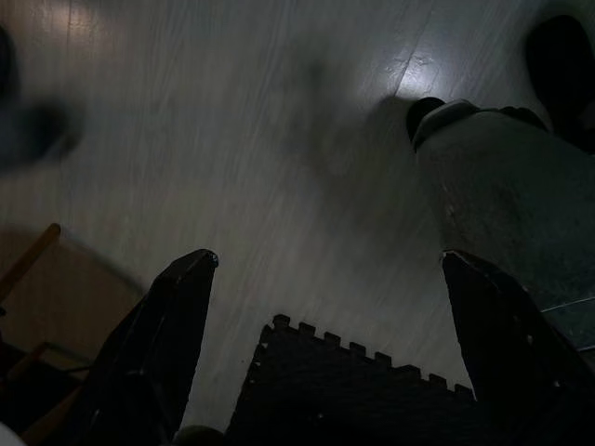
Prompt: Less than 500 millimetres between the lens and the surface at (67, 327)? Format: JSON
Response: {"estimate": false}

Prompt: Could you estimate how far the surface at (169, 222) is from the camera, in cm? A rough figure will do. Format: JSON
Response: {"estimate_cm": 69}

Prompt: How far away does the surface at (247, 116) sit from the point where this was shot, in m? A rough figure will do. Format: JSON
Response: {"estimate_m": 0.60}

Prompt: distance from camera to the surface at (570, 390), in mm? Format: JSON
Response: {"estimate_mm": 64}

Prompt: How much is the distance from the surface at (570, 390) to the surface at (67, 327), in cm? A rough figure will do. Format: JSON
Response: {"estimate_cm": 95}

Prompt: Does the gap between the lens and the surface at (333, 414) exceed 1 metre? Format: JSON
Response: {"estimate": false}

